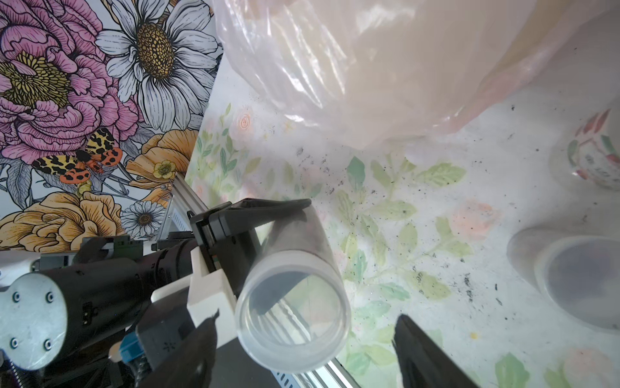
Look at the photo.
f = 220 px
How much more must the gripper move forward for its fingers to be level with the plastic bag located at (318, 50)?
Looks like 4.8 cm.
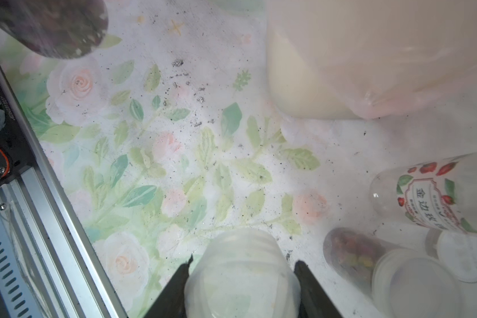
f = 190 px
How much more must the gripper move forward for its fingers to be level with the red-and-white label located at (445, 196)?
Looks like 6.8 cm.
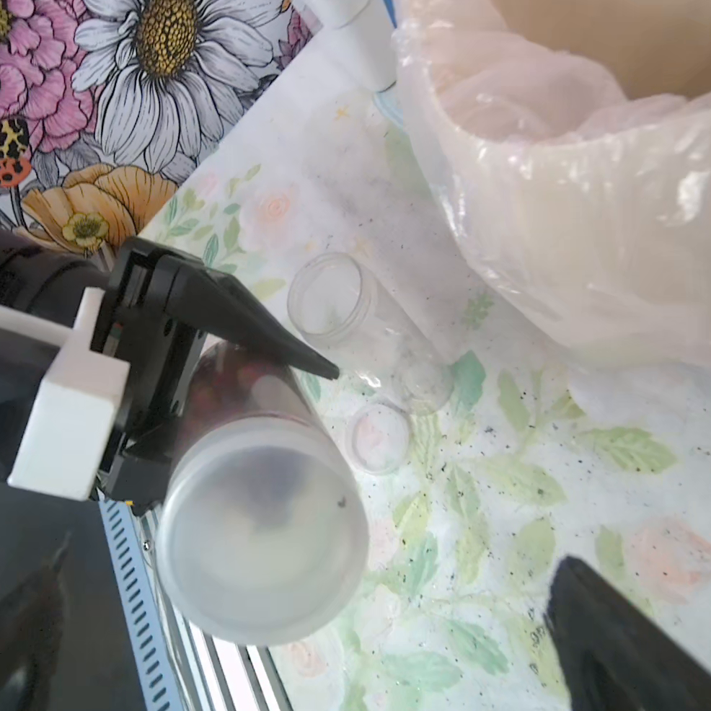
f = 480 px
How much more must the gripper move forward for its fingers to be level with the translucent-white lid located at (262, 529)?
Looks like 2.3 cm.
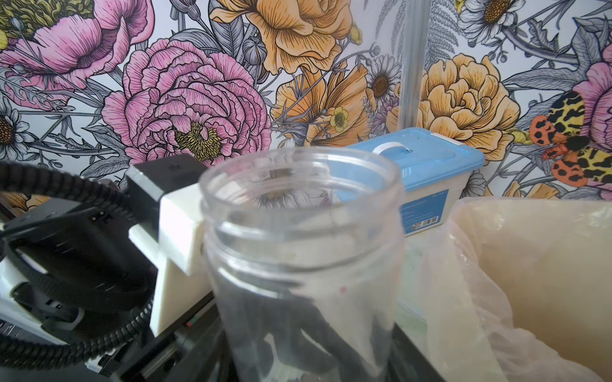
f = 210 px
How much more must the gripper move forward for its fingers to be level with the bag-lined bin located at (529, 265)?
Looks like 13.0 cm.
